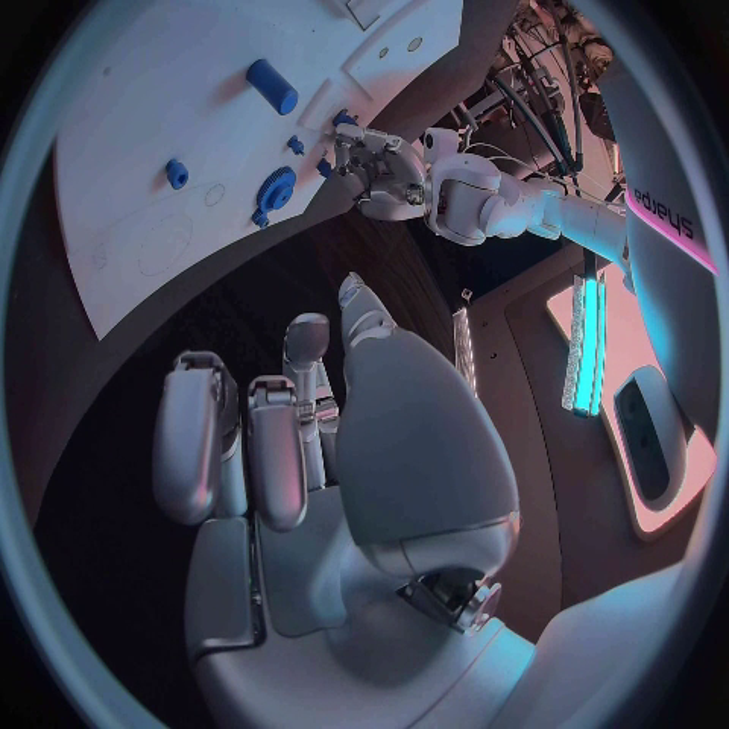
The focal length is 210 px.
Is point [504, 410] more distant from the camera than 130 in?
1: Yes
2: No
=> 2
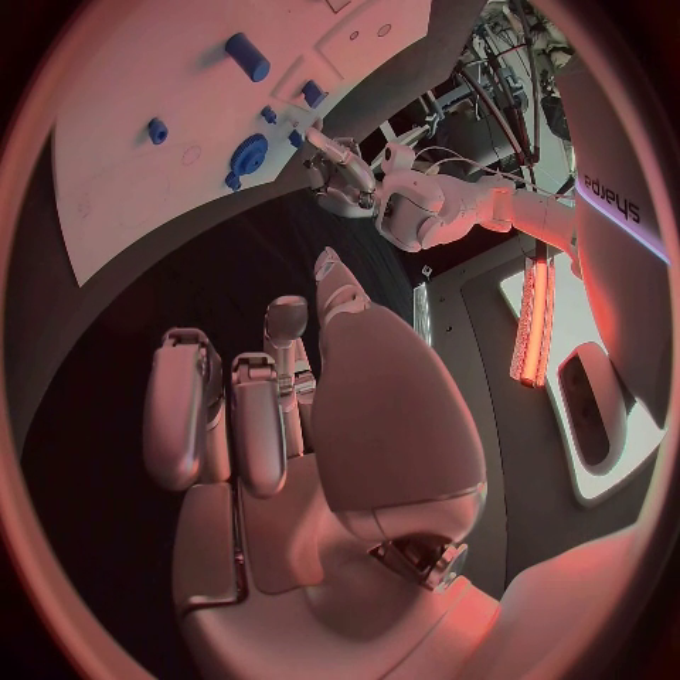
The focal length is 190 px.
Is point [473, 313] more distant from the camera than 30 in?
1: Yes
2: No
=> 1
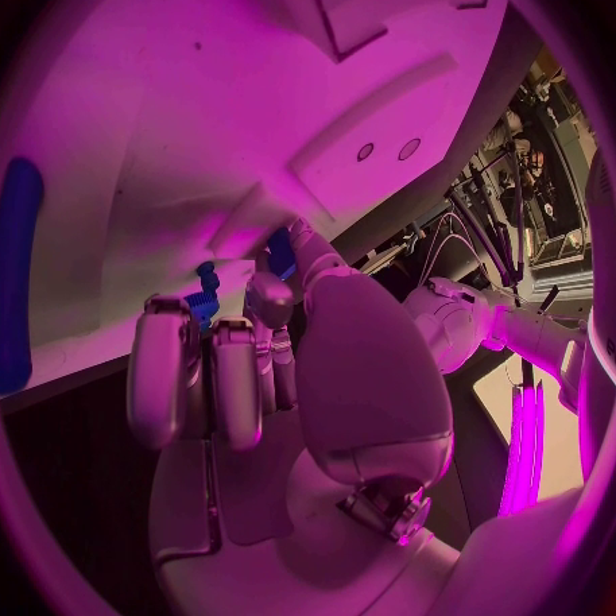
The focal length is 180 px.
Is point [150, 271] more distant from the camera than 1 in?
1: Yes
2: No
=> 1
